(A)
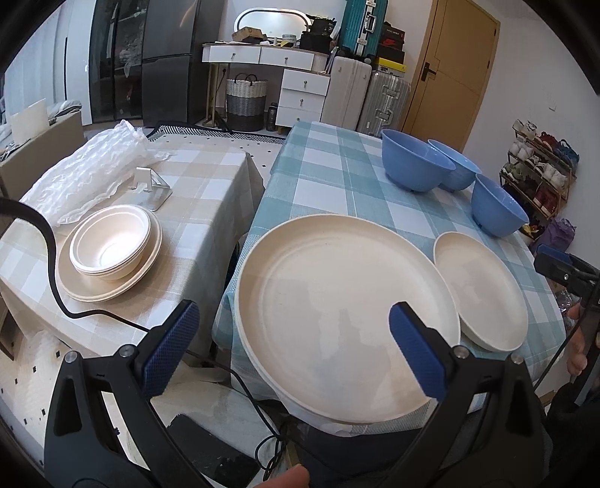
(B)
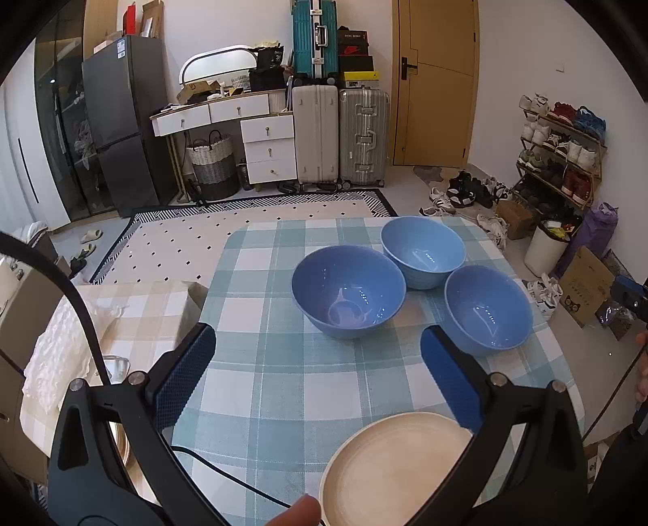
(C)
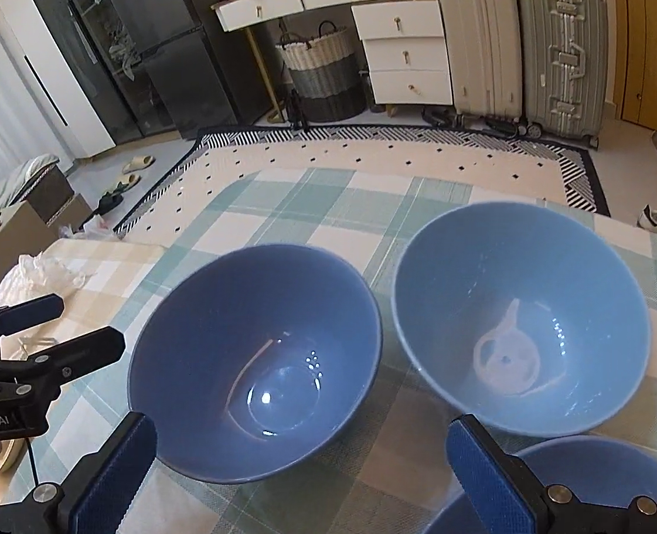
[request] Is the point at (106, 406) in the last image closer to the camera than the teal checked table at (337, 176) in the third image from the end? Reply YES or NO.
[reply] YES.
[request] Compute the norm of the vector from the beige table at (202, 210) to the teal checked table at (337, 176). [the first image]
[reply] 31.3 cm.
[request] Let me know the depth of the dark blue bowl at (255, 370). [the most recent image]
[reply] 30.0 cm.
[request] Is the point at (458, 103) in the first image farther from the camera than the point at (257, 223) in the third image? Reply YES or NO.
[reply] YES.
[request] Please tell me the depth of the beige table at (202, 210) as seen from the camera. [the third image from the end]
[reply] 49.3 cm.
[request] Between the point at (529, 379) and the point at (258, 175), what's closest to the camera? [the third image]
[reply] The point at (529, 379).
